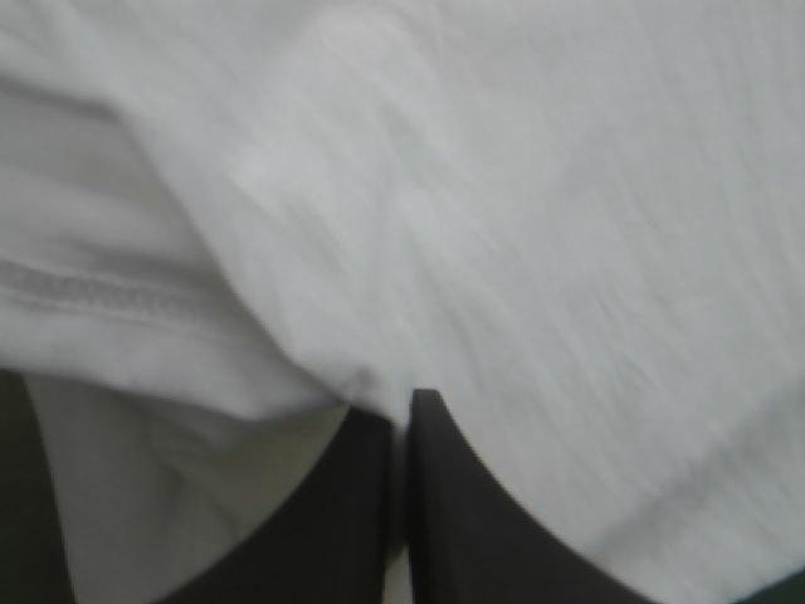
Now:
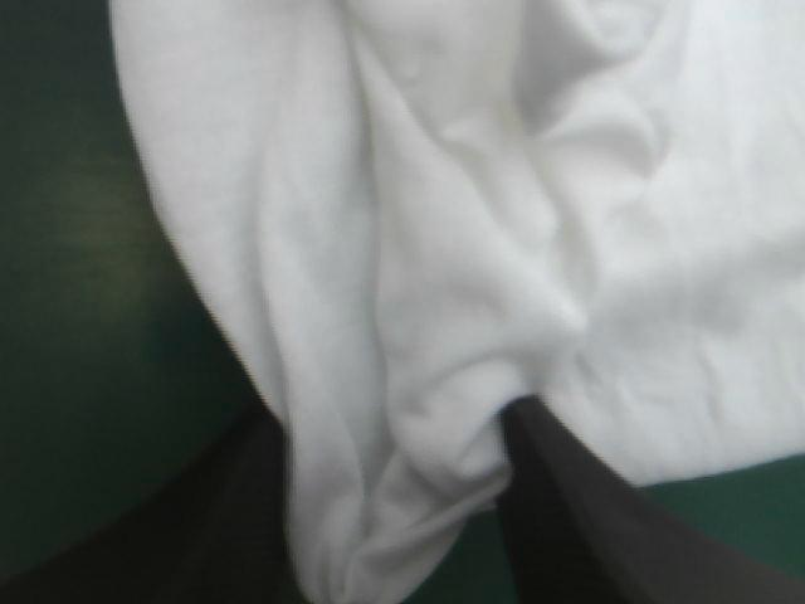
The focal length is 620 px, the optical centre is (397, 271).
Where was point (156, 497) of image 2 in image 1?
on the gripper
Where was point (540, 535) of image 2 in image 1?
on the gripper
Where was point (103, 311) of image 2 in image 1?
out of view
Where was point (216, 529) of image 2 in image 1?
on the gripper
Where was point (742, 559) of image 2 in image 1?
on the gripper
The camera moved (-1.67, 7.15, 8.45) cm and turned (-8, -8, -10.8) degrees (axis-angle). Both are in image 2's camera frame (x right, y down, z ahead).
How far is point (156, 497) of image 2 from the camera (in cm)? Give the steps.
Same point in image 1: it moves with the camera, so can't triangulate
Estimated depth: about 8.0 cm
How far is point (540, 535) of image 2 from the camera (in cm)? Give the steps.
Same point in image 1: it moves with the camera, so can't triangulate
Estimated depth: about 9.3 cm
